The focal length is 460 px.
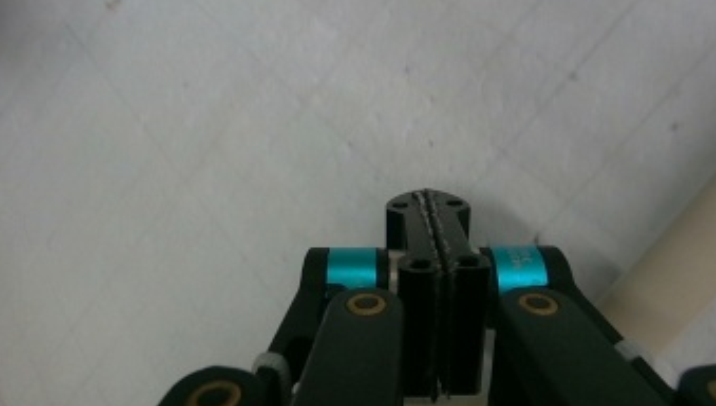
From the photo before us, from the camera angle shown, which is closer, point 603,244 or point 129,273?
point 603,244

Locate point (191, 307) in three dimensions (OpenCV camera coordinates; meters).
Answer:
(-0.052, 0.033, 0.146)

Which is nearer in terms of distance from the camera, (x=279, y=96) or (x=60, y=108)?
(x=279, y=96)

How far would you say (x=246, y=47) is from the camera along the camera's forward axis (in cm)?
15.8

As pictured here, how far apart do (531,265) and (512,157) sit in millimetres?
39

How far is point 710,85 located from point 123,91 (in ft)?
0.628

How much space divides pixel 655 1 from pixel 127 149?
0.569ft

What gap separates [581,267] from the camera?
3.81 inches

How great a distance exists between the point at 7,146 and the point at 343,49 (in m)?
0.178

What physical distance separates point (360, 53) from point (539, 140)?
0.193ft

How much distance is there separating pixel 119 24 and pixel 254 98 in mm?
90

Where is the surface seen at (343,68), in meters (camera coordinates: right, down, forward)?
(-0.004, -0.040, 0.138)

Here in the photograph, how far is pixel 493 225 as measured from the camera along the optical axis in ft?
0.353

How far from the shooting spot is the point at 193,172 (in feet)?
0.518

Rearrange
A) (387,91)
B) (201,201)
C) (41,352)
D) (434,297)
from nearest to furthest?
1. (434,297)
2. (387,91)
3. (201,201)
4. (41,352)

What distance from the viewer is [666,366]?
3.37 inches

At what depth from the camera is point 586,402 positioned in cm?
4.9

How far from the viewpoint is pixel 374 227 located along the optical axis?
0.400 ft

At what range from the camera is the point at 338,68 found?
13.8 centimetres

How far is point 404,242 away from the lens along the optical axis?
9.1 centimetres

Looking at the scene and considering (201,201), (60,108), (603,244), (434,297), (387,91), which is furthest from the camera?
(60,108)

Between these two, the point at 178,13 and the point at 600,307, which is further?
the point at 178,13

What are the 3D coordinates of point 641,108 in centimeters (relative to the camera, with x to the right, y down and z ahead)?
(6.2, -2.1, 9.8)
